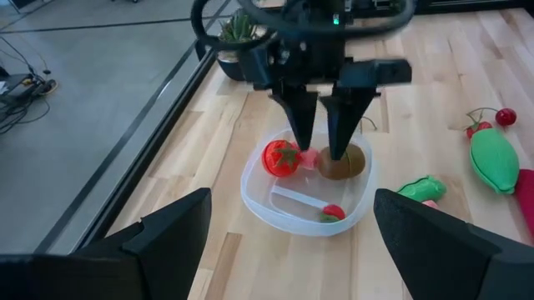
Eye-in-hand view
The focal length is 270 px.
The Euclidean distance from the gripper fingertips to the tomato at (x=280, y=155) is 27.1cm.
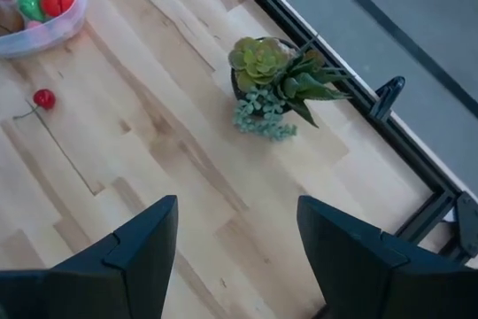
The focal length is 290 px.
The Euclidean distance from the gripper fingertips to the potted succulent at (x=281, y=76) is 24.9cm.
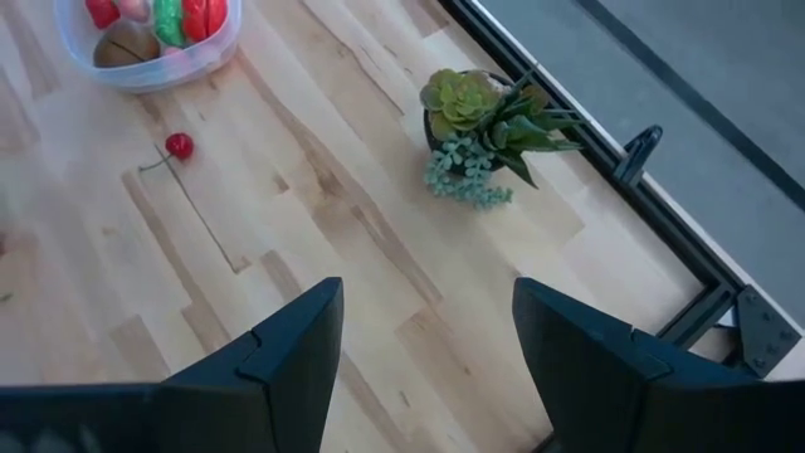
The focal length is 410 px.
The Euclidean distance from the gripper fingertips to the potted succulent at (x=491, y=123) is 27.3cm.
